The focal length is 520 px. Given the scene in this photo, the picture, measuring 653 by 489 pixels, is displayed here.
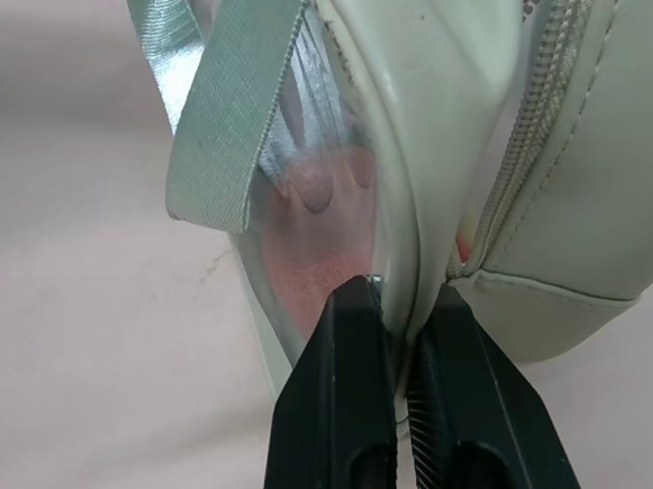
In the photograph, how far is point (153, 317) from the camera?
19.9cm

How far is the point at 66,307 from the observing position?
19.9cm

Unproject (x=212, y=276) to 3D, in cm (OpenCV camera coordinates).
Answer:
(-4.6, 1.3, 20.9)

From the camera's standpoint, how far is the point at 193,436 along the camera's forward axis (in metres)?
0.18

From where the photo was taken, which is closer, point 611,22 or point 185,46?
point 611,22

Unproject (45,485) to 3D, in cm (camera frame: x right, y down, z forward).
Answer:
(-9.0, 7.7, 16.6)

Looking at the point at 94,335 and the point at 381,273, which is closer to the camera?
the point at 381,273

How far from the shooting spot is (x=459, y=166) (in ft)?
0.22

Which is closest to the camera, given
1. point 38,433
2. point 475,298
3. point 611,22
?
point 611,22

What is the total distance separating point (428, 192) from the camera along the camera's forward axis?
0.220ft

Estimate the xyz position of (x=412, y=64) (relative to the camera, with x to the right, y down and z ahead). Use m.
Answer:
(0.011, -0.023, 0.065)

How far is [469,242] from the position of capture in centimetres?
9.3

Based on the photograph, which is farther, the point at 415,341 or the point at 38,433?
the point at 38,433

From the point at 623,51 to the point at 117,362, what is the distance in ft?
0.59

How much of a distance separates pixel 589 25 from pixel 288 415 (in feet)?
0.22

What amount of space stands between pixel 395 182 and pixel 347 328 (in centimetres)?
2.1

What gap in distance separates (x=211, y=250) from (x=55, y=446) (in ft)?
0.29

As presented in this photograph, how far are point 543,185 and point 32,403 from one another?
17.9cm

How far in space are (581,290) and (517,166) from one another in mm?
39

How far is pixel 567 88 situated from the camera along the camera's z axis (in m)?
0.07

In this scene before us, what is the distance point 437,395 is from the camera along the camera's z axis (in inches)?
2.54

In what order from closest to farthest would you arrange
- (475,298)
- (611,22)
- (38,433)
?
(611,22), (475,298), (38,433)

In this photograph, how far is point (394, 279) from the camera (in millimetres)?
72
